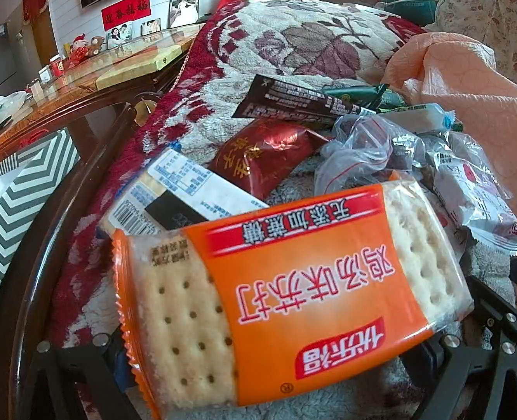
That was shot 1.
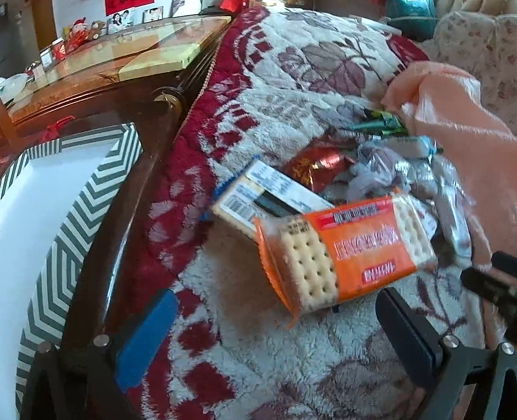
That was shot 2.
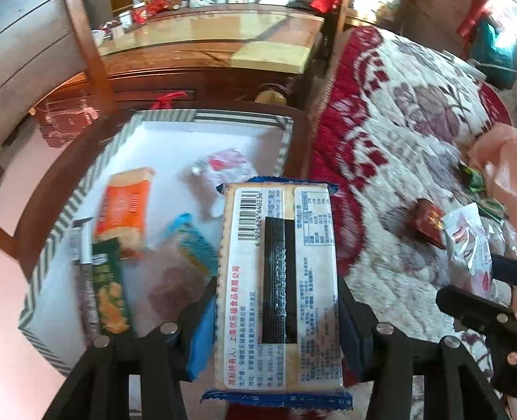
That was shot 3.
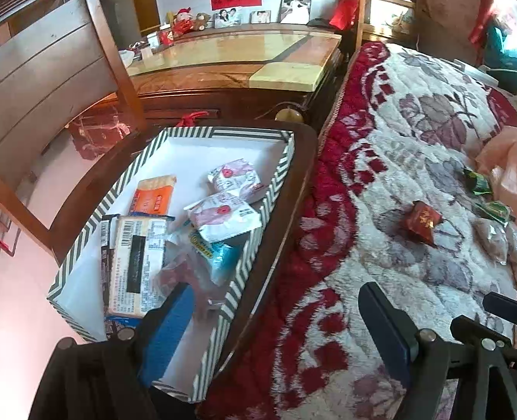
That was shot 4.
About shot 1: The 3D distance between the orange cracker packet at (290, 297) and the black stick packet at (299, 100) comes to 9.6 centimetres.
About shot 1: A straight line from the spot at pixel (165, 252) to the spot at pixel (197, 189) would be 4.3 centimetres long.
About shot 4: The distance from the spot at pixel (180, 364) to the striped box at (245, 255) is 11.8 centimetres.
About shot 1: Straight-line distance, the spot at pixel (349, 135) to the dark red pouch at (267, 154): 5.3 centimetres.
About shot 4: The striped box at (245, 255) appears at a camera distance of 20.4 centimetres.
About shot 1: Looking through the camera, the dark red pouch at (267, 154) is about 12.2 centimetres away.
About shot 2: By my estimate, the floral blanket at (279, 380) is 12.2 centimetres from the camera.
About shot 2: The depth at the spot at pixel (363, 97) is 39.5 centimetres.
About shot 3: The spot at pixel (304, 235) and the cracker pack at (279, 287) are 2.8 centimetres apart.
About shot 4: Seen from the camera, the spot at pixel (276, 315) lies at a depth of 21.9 centimetres.
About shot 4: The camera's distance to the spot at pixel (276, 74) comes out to 53.5 centimetres.
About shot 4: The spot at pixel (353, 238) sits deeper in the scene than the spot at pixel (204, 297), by 6.8 centimetres.
